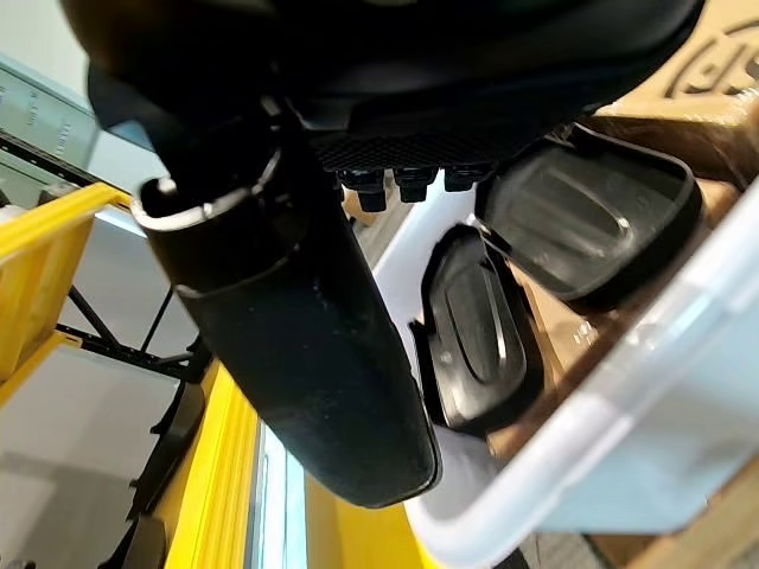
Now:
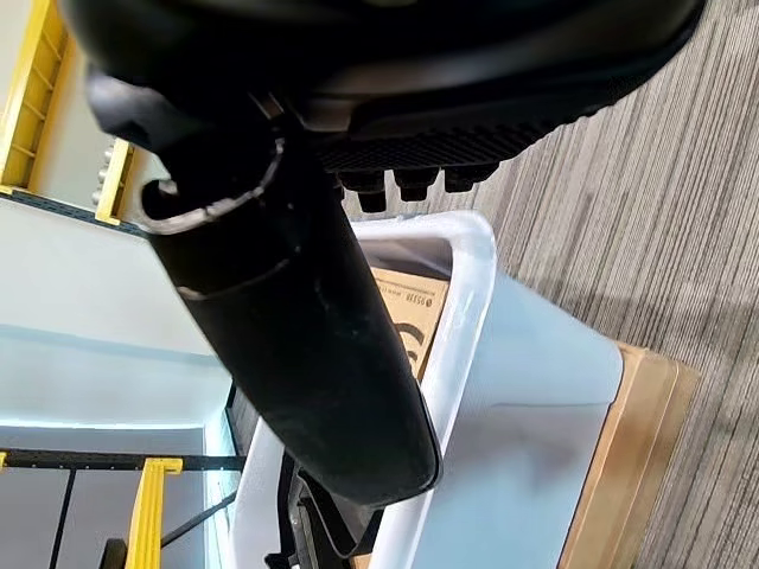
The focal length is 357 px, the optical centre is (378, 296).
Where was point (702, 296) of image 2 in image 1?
out of view
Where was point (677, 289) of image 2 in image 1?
out of view
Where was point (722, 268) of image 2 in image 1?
out of view
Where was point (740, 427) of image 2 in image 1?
out of view
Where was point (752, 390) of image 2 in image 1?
out of view
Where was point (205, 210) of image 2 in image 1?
on the gripper
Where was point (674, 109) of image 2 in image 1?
out of view
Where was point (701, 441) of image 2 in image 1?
out of view
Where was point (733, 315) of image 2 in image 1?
out of view
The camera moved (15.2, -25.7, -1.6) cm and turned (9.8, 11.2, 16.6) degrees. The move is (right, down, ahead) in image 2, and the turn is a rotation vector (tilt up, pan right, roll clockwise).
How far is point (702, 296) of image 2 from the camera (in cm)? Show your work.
In image 1: out of view, so can't triangulate
Depth ~ 48.0 cm
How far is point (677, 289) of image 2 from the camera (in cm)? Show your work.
In image 1: out of view, so can't triangulate
Depth ~ 50.5 cm
